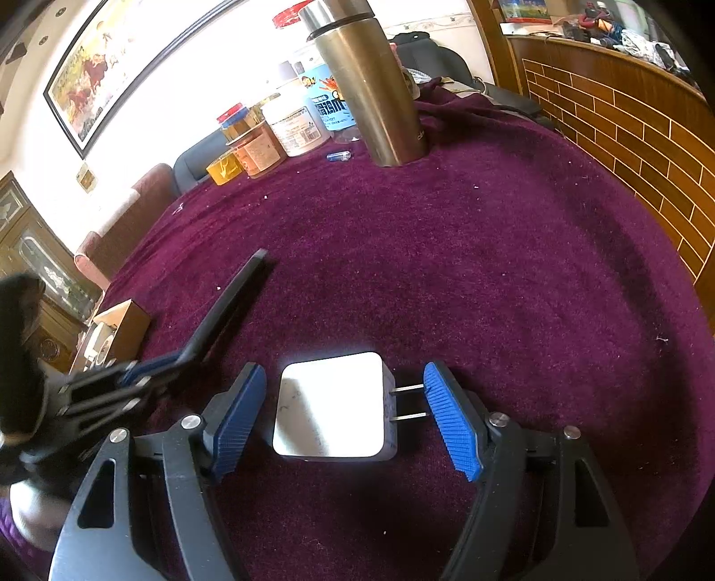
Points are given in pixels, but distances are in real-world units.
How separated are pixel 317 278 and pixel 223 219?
0.258 metres

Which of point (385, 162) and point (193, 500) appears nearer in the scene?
point (193, 500)

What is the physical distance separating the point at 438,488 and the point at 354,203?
0.223m

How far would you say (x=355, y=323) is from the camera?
157 millimetres

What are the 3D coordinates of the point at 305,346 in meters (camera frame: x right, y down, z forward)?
(-0.022, 0.031, 0.162)

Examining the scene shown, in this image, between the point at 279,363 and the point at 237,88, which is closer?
the point at 279,363

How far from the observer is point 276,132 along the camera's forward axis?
379 mm

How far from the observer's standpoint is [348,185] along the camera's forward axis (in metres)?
0.268

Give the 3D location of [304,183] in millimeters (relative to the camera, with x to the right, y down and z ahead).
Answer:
(-47, -134, 316)

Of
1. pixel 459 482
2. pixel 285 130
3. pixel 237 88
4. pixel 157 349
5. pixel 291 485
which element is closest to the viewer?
pixel 459 482

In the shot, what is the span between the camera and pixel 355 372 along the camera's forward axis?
0.356ft

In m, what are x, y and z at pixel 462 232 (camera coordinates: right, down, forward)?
(0.078, -0.040, 0.165)

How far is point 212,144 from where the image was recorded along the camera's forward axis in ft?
4.305

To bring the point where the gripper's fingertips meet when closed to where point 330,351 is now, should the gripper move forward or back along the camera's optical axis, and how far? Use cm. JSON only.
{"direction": "forward", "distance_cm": 2.3}

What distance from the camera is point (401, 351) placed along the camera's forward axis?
13.4cm

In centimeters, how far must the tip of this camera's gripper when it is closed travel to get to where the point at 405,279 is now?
6.6

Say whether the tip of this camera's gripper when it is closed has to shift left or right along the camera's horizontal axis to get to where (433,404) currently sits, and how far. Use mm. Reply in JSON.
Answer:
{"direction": "right", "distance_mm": 34}

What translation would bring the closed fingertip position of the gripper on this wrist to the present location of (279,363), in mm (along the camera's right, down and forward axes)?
(-40, 6, 32)

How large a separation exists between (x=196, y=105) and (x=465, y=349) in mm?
1963

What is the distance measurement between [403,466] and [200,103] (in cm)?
197.1

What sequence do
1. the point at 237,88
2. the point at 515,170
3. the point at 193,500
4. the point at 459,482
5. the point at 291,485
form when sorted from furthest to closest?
the point at 237,88 > the point at 515,170 > the point at 291,485 > the point at 459,482 > the point at 193,500

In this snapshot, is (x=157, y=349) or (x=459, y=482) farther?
(x=157, y=349)

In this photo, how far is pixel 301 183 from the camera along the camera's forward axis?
322 millimetres

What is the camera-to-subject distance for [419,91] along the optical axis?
365 mm

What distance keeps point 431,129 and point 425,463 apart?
0.319 meters

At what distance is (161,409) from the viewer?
0.178 m

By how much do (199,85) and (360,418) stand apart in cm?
194.5
